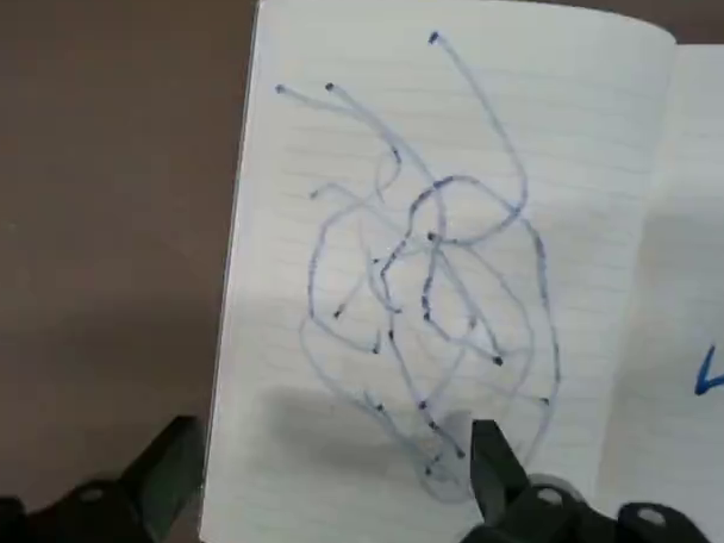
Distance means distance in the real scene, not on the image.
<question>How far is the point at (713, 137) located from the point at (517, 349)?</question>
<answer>Somewhere around 9.2 cm.</answer>
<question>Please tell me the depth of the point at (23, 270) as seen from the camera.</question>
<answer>Looks like 18.3 cm.</answer>
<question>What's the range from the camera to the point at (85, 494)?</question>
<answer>Approximately 9.5 cm.</answer>
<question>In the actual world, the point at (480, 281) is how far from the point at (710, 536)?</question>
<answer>roughly 11.8 cm</answer>
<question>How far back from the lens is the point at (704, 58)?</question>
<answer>14.5 cm.</answer>
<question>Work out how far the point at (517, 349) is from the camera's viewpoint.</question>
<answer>Roughly 15.7 cm from the viewpoint.</answer>
